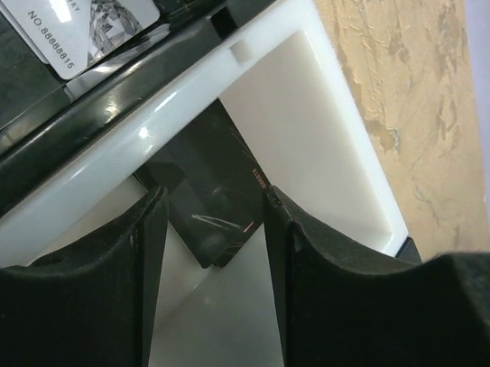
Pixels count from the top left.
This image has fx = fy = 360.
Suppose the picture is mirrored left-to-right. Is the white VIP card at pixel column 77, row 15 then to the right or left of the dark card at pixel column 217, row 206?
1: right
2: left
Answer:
1: right
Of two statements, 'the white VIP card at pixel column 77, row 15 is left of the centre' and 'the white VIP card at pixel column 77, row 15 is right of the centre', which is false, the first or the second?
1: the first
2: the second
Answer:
2: the second
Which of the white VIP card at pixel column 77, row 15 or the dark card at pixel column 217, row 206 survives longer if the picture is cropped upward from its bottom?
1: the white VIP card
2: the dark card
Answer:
1: the white VIP card
